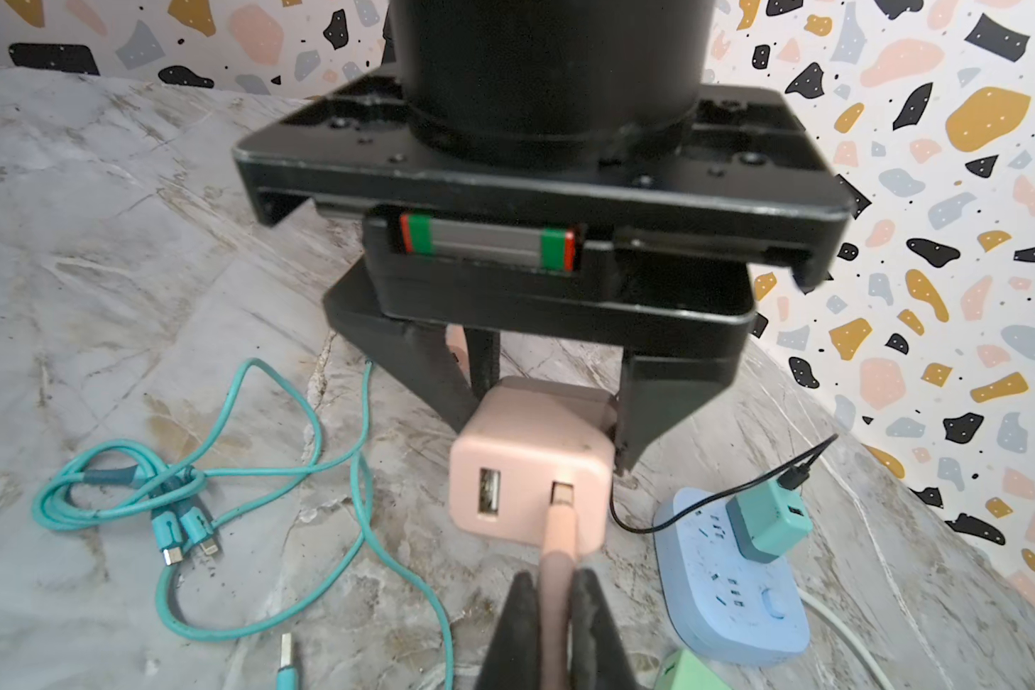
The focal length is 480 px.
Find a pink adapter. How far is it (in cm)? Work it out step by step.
Location: (531, 444)
Edges: (450, 452), (612, 475)
Span in pixels = √((612 - 450)² + (475 - 452)²) = 164 px
True span ≈ 4.0 cm
Depth = focal length × true span / span in pixels = 480 × 4.0 / 164 = 11.7 cm
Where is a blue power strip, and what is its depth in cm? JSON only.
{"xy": [734, 606], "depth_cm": 29.9}
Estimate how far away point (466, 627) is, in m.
0.250
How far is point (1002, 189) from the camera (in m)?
0.506
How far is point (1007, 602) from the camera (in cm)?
49.9
